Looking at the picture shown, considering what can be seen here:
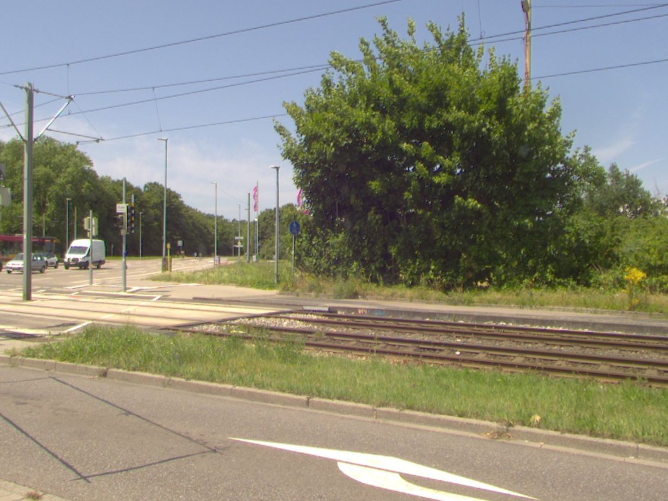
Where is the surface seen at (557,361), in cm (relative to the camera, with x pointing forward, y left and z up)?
(1086, -382, -184)

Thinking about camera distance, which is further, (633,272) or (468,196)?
(468,196)

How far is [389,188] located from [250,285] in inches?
336

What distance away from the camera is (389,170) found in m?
25.9

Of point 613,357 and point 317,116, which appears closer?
point 613,357

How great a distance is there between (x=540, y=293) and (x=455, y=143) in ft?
19.0

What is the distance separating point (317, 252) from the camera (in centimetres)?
2710

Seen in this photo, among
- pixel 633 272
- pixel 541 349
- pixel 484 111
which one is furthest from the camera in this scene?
pixel 484 111

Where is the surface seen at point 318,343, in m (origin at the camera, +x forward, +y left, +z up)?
(11.54, 0.30, -1.68)

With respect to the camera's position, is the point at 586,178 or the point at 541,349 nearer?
the point at 541,349

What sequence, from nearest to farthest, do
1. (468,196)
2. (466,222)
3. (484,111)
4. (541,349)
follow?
(541,349)
(484,111)
(468,196)
(466,222)

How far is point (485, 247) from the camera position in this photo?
23124 millimetres

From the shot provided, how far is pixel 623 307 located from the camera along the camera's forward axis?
1978 centimetres

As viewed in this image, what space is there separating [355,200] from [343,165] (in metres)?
1.46

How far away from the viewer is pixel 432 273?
24271mm

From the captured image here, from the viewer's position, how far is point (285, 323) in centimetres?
1527

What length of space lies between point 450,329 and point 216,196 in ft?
176

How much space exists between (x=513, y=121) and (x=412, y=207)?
16.8 ft

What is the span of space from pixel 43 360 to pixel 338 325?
816cm

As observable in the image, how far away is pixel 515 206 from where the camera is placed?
24.8 m

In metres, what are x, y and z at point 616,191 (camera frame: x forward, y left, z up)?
(69.28, -30.78, 6.25)

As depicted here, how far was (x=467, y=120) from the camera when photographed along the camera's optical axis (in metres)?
21.1

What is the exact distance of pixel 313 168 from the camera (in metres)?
26.6
